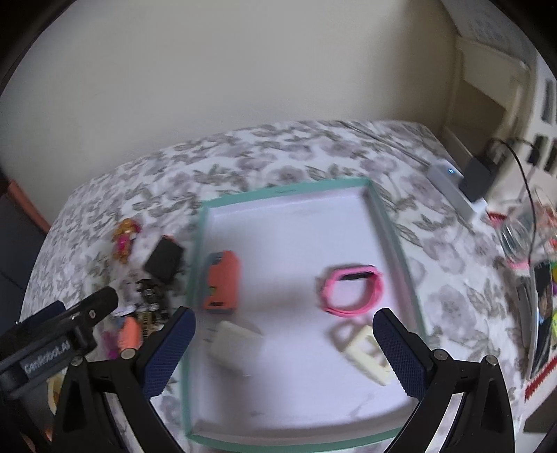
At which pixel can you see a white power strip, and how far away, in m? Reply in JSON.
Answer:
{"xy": [449, 188], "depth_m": 0.250}

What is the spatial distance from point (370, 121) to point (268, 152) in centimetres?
25.8

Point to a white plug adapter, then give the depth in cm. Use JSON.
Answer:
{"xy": [235, 343], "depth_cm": 17.6}

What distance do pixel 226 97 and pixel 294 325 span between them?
482 millimetres

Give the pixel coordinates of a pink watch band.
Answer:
[352, 291]

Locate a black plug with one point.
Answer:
(477, 178)

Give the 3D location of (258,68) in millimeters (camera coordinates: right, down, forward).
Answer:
(-52, -379, 343)

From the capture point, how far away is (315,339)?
192 millimetres

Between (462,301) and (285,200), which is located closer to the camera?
(462,301)

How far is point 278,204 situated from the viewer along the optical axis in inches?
11.44

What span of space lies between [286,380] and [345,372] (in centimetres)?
5.6

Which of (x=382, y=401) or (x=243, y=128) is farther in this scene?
(x=243, y=128)

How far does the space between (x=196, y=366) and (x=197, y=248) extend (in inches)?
5.40

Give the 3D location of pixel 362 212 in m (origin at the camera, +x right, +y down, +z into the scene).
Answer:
(0.105, -0.044, 0.266)

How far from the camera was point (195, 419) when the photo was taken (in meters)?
0.15

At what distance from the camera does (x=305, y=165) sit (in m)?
0.34

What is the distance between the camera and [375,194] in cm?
25.0

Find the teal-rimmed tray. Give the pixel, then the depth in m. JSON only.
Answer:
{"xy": [388, 227], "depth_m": 0.225}

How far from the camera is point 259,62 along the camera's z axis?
33.0 centimetres

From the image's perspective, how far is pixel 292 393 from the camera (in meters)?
0.17

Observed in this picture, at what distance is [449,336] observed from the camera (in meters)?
0.17

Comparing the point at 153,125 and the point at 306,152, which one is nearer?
the point at 306,152
